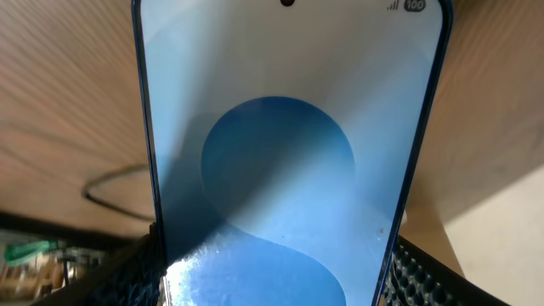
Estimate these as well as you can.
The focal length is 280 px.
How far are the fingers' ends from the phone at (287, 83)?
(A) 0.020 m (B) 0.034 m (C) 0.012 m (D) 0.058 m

D

